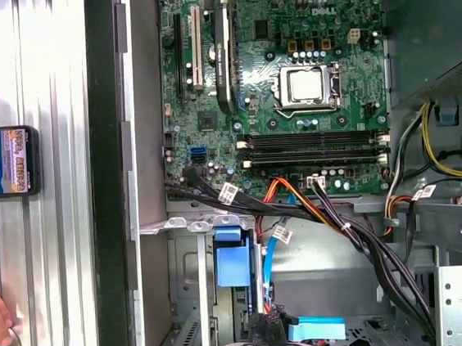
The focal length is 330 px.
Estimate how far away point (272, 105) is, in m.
0.353
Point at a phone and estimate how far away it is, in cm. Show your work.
Location: (11, 155)
Edges: (12, 126), (12, 195)
Size in pixels = 195 − 126 = 69 px
Physical size ≈ 7.9 cm
Depth = focal length × physical size / size in pixels = 330 × 7.9 / 69 = 37.8 cm
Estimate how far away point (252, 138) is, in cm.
34.5
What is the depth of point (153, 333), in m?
0.284
